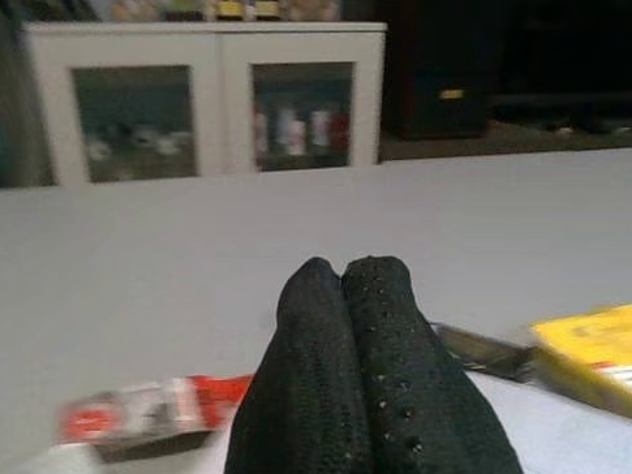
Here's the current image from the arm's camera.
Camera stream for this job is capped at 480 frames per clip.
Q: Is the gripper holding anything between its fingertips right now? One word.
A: No
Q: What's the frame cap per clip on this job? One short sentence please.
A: The cap is 480 frames per clip.
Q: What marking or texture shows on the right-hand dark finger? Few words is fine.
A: Rows of small dots
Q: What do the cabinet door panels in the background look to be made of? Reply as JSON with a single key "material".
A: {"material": "glass"}
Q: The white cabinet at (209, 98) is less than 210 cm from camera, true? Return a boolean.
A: true
